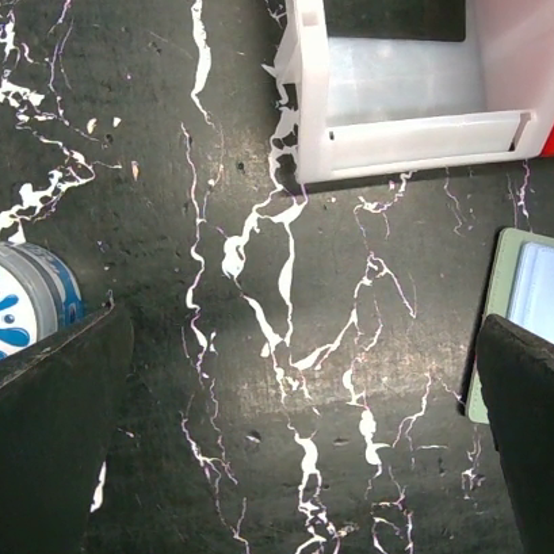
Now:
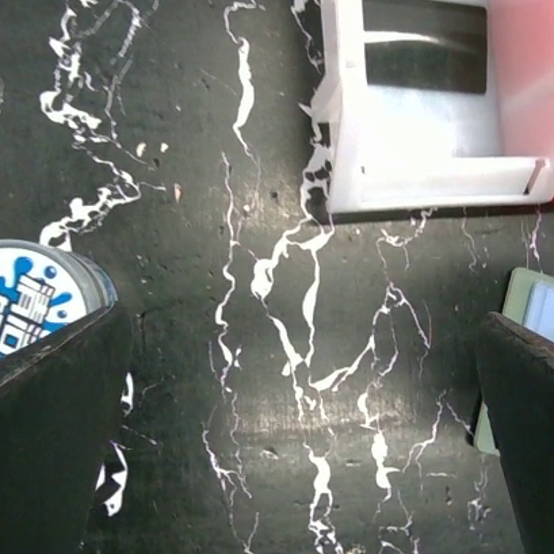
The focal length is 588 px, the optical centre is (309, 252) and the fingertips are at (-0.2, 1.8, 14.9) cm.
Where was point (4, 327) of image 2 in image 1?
out of view
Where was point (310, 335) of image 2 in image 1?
[288, 313]
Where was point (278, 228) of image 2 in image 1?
[247, 201]
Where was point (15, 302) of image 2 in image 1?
out of view
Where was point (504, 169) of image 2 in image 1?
[487, 125]
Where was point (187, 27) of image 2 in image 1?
out of view
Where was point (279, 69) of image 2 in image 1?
[237, 26]
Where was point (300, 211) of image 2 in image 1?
[269, 182]
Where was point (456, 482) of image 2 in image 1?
[449, 454]
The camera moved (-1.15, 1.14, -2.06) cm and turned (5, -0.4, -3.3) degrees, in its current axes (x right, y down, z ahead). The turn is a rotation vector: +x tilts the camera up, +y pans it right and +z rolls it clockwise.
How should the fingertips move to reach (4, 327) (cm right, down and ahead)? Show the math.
Same point in image 1: out of view, so can't triangulate
Depth: about 22.3 cm
Right of the camera = (x - centre x) * depth / focal length = (4 - 309) * 22.3 / 588 = -11.6 cm
Down from the camera = (y - centre y) * depth / focal length = (327 - 252) * 22.3 / 588 = 2.8 cm
Offset = (right, down, depth) - fingertips = (-11.6, 2.8, 22.3) - (-0.2, 1.8, 14.9) = (-11.4, 1.0, 7.4) cm
Would closing now pinch that exact spot? no
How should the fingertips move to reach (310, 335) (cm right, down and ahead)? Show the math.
Same point in image 1: (288, 313)
Lens distortion: small
With the camera's turn undone = (288, 313) rotated by (-5, 0.4, 3.3) degrees = (287, 364)
Disparity in y = 364 - 335 = 29 px
Pixels from centre = 364 - 252 = 112 px
Depth = (focal length * move down - pixels from centre * move ahead) / disparity = (588 * 1.14 - 112 * (-2.06)) / 29 = (670.32 - (-230.72)) / 29 = 901.04 / 29 = 31.1 cm
Right of the camera = (x - centre x) * depth / focal length = (310 - 309) * 31.1 / 588 = 0.1 cm
Down from the camera = (y - centre y) * depth / focal length = (335 - 252) * 31.1 / 588 = 4.4 cm
Offset = (right, down, depth) - fingertips = (0.1, 4.4, 31.1) - (-0.2, 1.8, 14.9) = (0.3, 2.6, 16.2) cm
Would closing now pinch that exact spot? no
